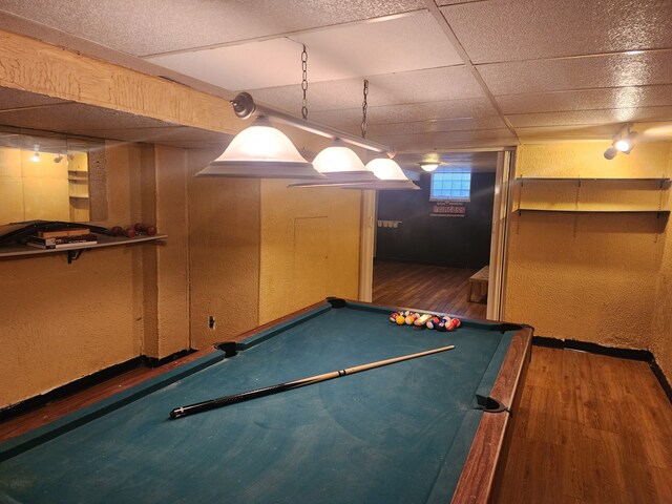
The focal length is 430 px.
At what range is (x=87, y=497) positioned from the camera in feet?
3.88

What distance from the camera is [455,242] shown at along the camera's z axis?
1000 cm

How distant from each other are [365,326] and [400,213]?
798 centimetres

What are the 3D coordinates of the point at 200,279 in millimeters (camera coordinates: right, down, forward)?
(-1344, 275, 4238)

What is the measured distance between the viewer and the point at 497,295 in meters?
4.77

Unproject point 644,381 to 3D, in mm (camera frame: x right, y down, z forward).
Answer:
(2742, 1154, 3814)

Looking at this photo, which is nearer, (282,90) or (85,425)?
(85,425)

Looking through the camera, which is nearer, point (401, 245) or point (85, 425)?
point (85, 425)

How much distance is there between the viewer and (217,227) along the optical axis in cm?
406

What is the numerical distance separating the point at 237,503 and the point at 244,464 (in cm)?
17

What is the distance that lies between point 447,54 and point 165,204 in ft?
9.78

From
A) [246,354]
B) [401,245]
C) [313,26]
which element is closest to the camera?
[313,26]

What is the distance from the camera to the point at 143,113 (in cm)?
233

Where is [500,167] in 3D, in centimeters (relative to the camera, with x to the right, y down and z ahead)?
(176, -91, 460)

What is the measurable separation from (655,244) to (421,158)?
10.5ft

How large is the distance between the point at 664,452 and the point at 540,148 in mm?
2892

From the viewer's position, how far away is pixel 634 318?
4.32 m

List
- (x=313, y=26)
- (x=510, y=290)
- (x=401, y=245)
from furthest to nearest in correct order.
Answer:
(x=401, y=245), (x=510, y=290), (x=313, y=26)

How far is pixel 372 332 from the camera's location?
268 cm

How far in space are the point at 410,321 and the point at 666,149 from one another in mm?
3199

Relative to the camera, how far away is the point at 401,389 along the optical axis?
1.92 meters

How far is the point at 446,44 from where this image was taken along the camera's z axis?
1.73m

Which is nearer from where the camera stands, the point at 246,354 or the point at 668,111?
the point at 246,354
